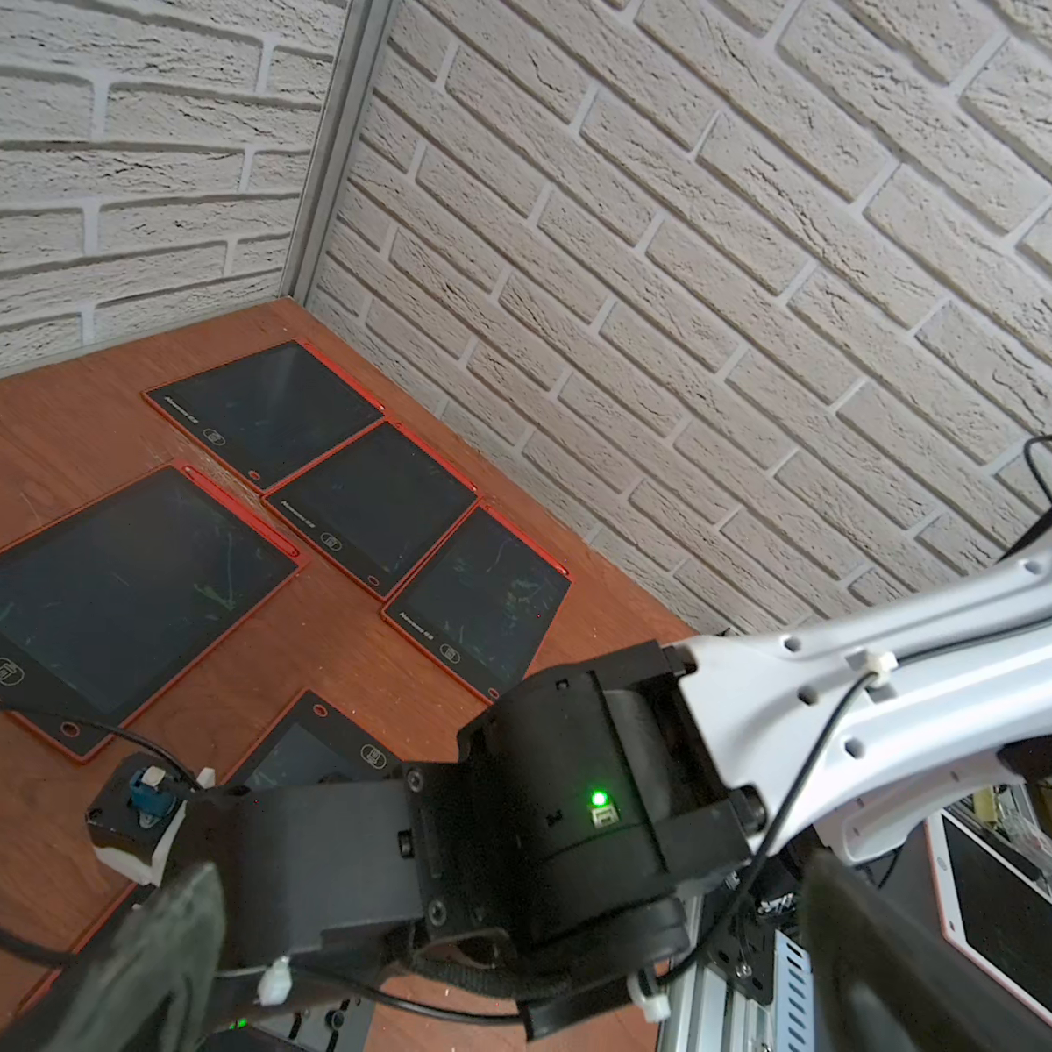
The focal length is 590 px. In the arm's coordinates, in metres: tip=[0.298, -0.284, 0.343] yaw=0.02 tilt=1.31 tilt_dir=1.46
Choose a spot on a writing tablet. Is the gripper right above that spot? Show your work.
Writing tablet: pixel (95, 607)
Going straight down, the gripper lands: below the image
Offset right in the image ≈ -0.167 m
Offset up in the image ≈ 0.233 m
Image right, in the arm's axes = (cos(yaw), sin(yaw)) = (cos(0.02), sin(0.02)) = (1.000, 0.020)
Image up, in the arm's axes = (-sin(yaw), cos(yaw)) = (-0.020, 1.000)
Move = offset right * image right + offset up * image up = -0.167 * (1.000, 0.020) + 0.233 * (-0.020, 1.000) = (-0.172, 0.230) m
Goal = tip + move = (0.298, -0.284) + (-0.172, 0.230) = (0.126, -0.054) m
Length of the move = sqrt((-0.172)^2 + 0.230^2) = 0.287 m
Lined up (within 0.02 m)? 0.287 >= 0.02, so no
